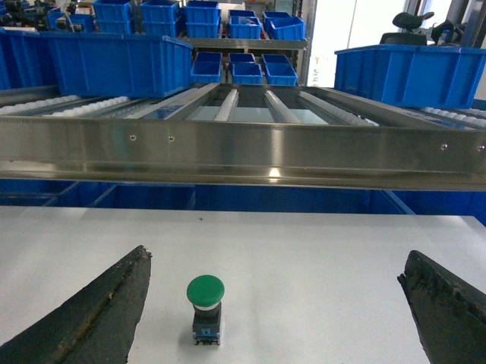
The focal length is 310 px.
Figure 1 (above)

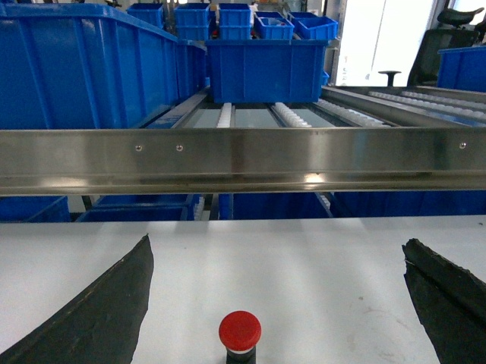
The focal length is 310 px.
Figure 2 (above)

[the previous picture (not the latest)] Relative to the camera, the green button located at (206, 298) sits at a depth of 29 centimetres.
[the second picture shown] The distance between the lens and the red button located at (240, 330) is 27 centimetres.
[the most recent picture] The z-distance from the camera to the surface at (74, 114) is 41 centimetres.
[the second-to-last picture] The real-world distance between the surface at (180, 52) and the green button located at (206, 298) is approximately 96 centimetres.
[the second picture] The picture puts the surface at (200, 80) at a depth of 97 centimetres.
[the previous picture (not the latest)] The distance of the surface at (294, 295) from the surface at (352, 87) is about 89 centimetres.
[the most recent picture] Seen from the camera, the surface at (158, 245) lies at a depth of 47 centimetres.
